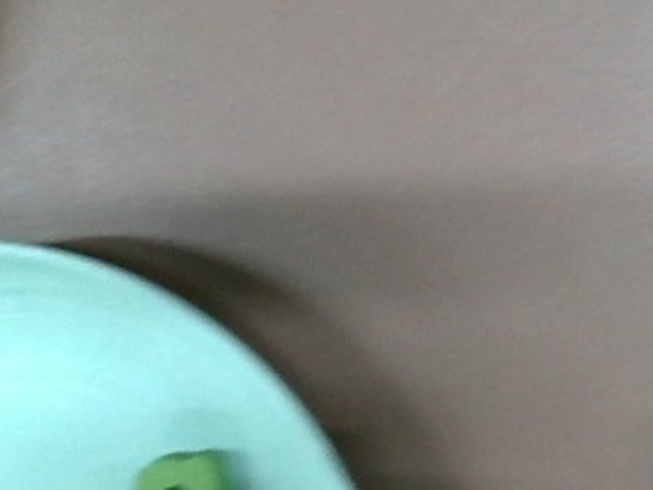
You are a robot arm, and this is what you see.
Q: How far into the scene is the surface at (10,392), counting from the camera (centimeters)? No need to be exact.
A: 26cm
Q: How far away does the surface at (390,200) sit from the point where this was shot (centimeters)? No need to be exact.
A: 23cm
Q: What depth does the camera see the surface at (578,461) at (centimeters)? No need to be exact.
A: 22cm
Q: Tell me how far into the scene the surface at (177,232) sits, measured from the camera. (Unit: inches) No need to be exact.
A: 10in
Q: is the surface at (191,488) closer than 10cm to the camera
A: no
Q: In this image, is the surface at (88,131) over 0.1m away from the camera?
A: yes
